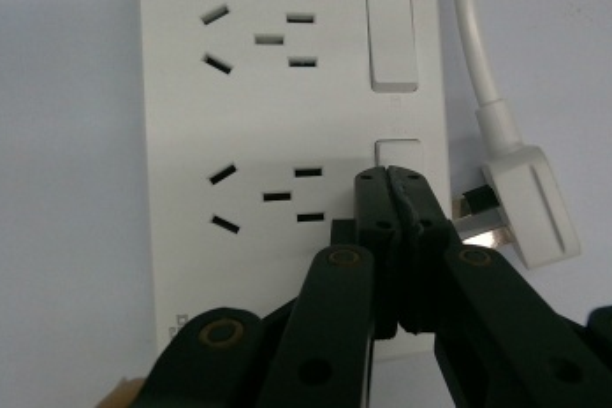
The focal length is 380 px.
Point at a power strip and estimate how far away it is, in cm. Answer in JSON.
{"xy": [291, 69], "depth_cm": 10.7}
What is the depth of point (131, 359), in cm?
12.0
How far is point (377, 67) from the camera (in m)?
0.110
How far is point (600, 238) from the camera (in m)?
0.150
